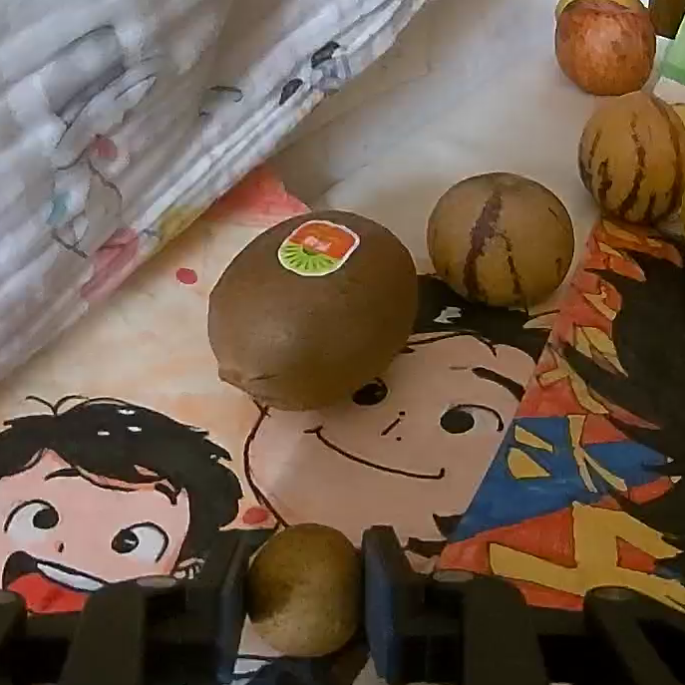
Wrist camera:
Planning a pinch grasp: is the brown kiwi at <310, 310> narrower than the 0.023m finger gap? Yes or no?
No
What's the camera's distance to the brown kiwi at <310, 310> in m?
0.188m
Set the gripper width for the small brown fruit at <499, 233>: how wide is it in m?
0.050m
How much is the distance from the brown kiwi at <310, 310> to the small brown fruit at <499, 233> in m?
0.076m
